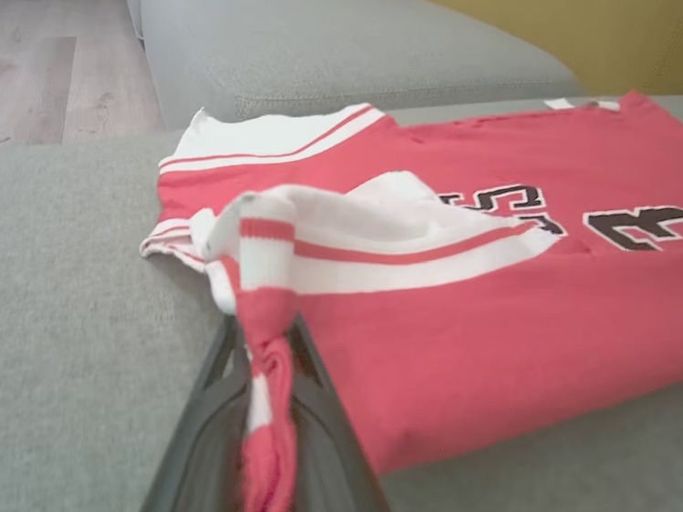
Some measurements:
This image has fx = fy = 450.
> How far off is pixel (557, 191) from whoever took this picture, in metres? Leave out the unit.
0.279
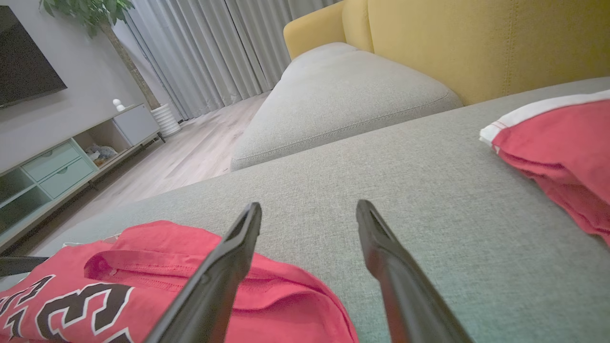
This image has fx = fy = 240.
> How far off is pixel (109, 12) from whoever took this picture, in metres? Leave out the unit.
2.272
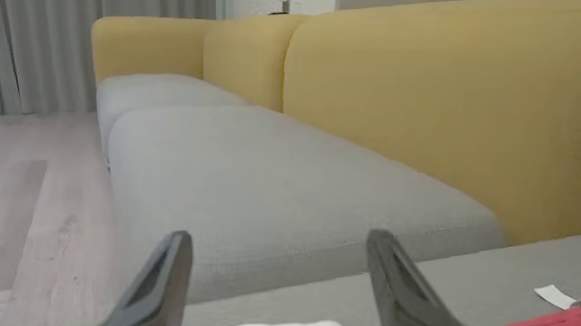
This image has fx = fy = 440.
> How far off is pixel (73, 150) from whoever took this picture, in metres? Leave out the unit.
2.205
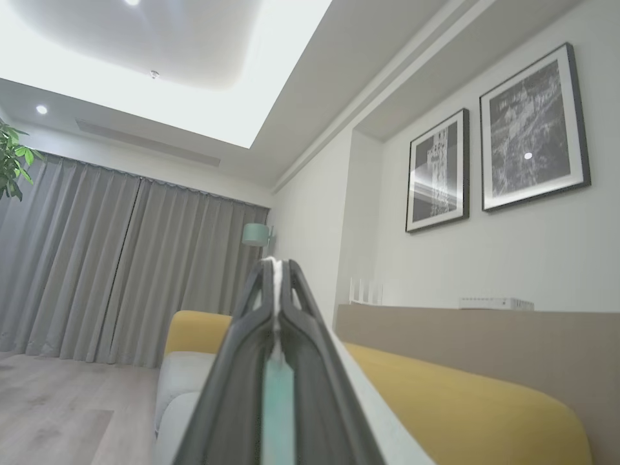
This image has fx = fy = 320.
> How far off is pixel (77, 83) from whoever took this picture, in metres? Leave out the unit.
2.514
